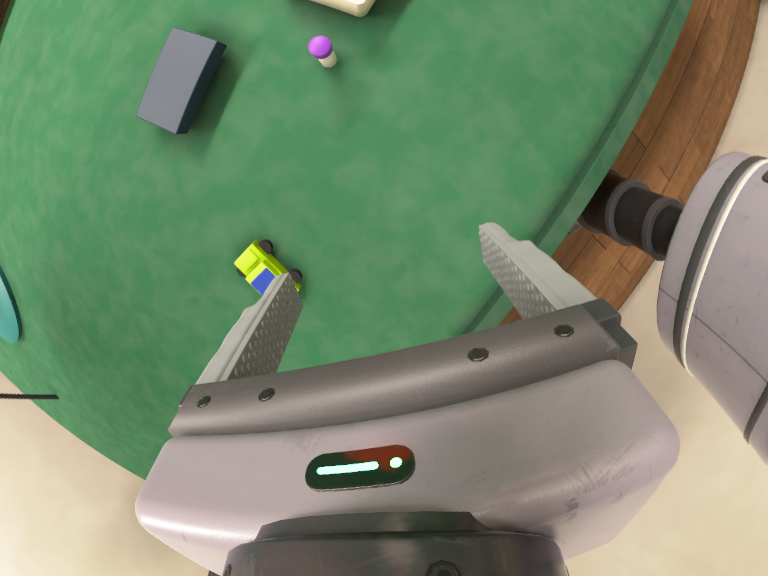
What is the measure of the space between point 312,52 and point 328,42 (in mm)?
20

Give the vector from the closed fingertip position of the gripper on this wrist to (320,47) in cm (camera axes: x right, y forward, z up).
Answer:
(-6.7, 8.1, 23.5)

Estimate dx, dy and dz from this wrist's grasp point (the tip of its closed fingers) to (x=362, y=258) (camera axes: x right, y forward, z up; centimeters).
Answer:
(-3.2, 26.9, 2.9)

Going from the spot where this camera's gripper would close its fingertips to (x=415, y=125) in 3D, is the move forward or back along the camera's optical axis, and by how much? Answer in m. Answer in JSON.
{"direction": "forward", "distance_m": 0.189}

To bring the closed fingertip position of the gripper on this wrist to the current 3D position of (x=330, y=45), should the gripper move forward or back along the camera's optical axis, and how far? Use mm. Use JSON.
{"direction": "forward", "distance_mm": 82}

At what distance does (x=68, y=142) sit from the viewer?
0.336m

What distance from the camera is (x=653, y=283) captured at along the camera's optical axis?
124.2cm

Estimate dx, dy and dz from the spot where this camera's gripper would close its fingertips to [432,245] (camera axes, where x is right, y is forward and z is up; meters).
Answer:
(0.066, 0.263, 0.047)

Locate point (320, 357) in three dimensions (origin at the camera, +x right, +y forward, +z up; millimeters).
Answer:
(-107, 532, -117)

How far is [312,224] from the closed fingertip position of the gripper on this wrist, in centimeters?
27.4

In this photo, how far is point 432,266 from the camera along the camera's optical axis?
0.462 meters

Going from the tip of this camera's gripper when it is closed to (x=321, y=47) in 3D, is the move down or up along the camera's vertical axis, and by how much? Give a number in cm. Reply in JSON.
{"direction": "up", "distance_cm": 23.5}

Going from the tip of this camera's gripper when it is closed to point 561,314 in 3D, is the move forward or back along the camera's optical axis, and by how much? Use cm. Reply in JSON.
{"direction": "back", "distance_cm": 11.5}

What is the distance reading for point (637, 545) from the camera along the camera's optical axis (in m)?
0.697

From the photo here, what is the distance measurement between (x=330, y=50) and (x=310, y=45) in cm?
2.2

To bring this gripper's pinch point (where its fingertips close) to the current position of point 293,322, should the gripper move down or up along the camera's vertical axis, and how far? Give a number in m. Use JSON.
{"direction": "down", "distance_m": 0.031}

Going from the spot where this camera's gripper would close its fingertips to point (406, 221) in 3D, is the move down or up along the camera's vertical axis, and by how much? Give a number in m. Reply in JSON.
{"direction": "up", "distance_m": 0.078}

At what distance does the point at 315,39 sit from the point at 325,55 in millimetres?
21

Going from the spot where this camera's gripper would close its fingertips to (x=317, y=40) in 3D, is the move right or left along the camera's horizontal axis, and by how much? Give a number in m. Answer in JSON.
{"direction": "left", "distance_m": 0.070}

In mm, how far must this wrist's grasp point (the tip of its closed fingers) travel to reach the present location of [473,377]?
128
